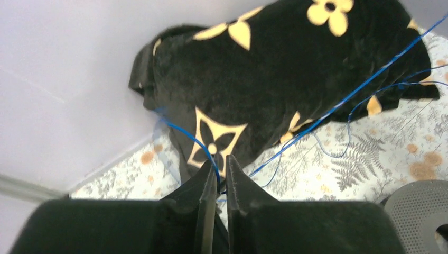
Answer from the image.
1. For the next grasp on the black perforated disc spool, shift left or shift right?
right
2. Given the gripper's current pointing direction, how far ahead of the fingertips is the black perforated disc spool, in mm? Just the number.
62
